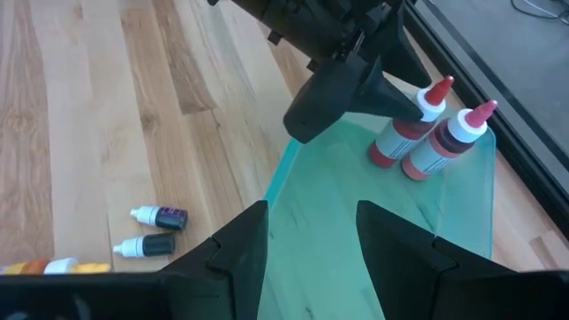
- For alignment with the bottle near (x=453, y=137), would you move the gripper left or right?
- Looks like right.
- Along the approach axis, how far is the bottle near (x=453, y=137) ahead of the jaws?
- The bottle near (x=453, y=137) is 14.7cm ahead.
